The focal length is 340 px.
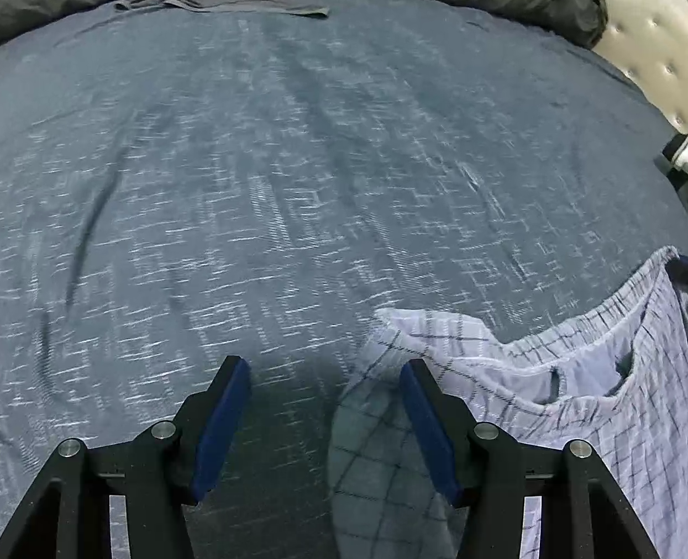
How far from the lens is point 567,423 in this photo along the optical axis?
0.132 metres

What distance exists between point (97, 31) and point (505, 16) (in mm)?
859

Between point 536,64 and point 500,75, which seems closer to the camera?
point 500,75

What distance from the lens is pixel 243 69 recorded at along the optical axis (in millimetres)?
244

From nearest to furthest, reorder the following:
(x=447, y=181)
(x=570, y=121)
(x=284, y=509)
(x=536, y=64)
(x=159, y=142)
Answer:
(x=284, y=509)
(x=159, y=142)
(x=447, y=181)
(x=570, y=121)
(x=536, y=64)

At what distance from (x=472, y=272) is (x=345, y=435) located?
0.106 metres

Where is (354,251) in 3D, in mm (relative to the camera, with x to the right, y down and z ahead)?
(5, -14, 163)

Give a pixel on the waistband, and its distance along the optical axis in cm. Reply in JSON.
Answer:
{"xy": [411, 333], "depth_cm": 13.2}

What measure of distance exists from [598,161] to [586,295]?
234 mm

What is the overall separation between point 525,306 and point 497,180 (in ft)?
0.334

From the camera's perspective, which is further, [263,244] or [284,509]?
[263,244]

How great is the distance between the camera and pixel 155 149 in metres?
0.173

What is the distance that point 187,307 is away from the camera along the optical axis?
131mm

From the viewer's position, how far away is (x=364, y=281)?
155mm

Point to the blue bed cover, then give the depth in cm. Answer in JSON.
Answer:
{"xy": [268, 173], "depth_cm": 17.9}

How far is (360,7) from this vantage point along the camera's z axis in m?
0.413

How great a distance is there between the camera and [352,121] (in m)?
0.224

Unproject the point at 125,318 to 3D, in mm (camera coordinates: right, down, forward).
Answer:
(-92, 17, 122)

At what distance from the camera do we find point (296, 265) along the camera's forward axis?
0.152 meters
